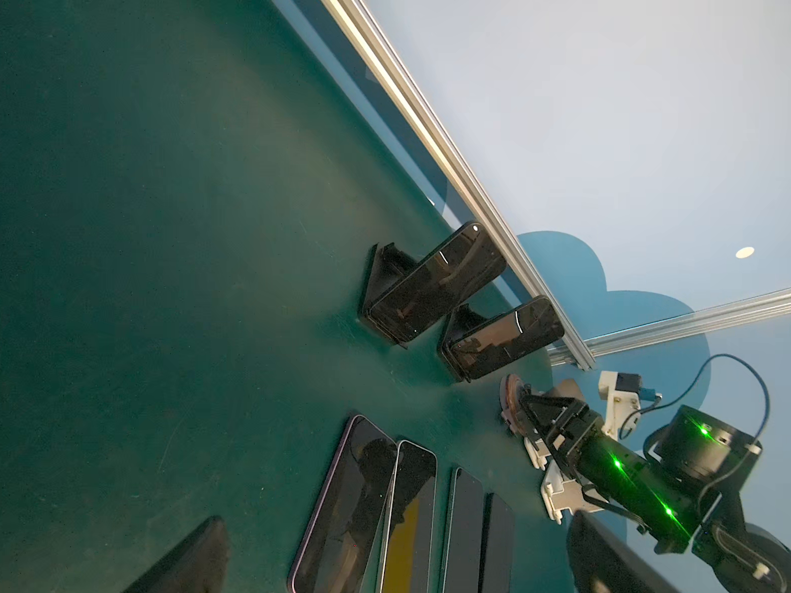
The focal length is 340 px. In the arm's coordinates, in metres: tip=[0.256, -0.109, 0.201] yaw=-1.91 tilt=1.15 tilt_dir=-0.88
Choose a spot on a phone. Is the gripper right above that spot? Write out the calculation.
Phone: at (329, 567)
Going straight down, the gripper lands at: (167, 500)
Error right in the image ~ 0.128 m
Error up in the image ~ -0.048 m
Image right, in the arm's axes = (cos(yaw), sin(yaw)) = (cos(-1.91), sin(-1.91)) = (-0.333, -0.943)
Image up, in the arm's axes = (-sin(yaw), cos(yaw)) = (0.943, -0.333)
Move = error right * image right + error up * image up = 0.128 * (-0.333, -0.943) + (-0.048) * (0.943, -0.333) = (-0.088, -0.105) m
Target = tip + move = (0.256, -0.109) + (-0.088, -0.105) = (0.168, -0.214) m
Length of the move = sqrt((-0.088)**2 + (-0.105)**2) = 0.137 m
Lined up (within 0.02 m)? 0.137 >= 0.02, so no
